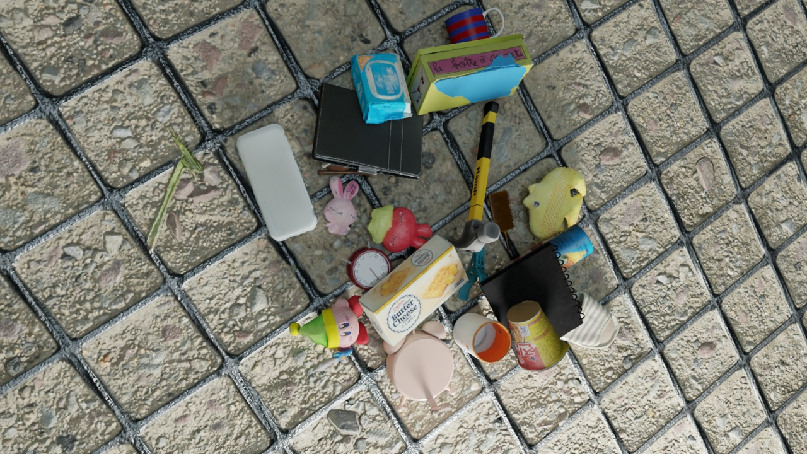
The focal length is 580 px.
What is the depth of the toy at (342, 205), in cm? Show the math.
Edge pixels: (351, 180), (340, 235)
True span ≈ 10.6 cm
Span in pixels = √((351 − 340)² + (235 − 180)²) = 56 px
Distance from the camera = focal length × true span / span in pixels = 580 × 10.6 / 56 = 109.8 cm
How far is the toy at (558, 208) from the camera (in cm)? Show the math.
Edge pixels: (528, 217), (585, 184)
True span ≈ 14.0 cm
Span in pixels = √((585 − 528)² + (217 − 184)²) = 66 px
Distance from the camera = focal length × true span / span in pixels = 580 × 14.0 / 66 = 123.0 cm
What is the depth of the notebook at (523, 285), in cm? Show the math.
Edge pixels: (518, 258), (561, 336)
True span ≈ 18.1 cm
Span in pixels = √((561 − 518)² + (336 − 258)²) = 89 px
Distance from the camera = focal length × true span / span in pixels = 580 × 18.1 / 89 = 118.0 cm
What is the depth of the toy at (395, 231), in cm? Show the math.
Edge pixels: (367, 228), (431, 228)
True span ≈ 12.6 cm
Span in pixels = 431 − 367 = 64 px
Distance from the camera = focal length × true span / span in pixels = 580 × 12.6 / 64 = 114.2 cm
